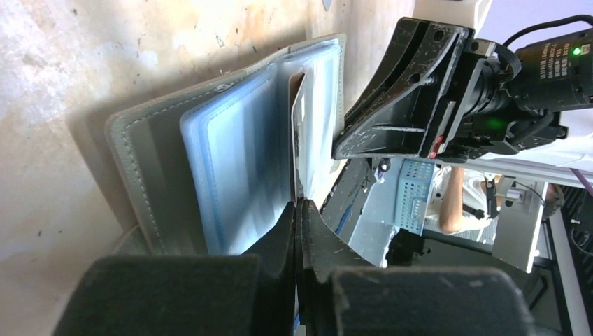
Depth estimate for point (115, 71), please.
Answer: 9 cm
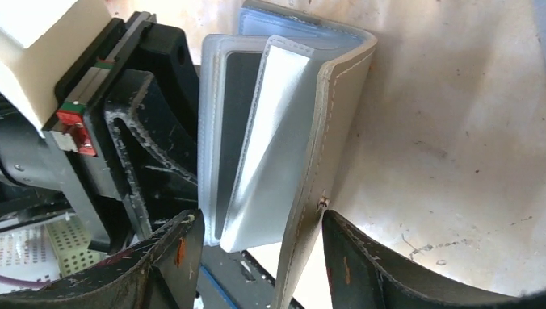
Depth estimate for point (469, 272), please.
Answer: 13 cm
